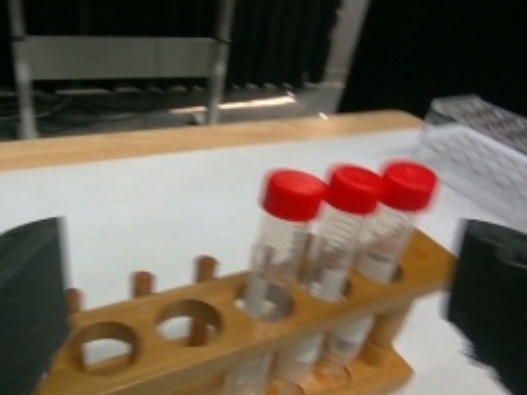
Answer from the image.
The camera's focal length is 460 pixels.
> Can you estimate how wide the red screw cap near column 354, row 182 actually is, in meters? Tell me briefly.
About 0.018m, judging by the image.
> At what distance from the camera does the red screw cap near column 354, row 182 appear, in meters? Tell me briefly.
Estimated at 0.158m.
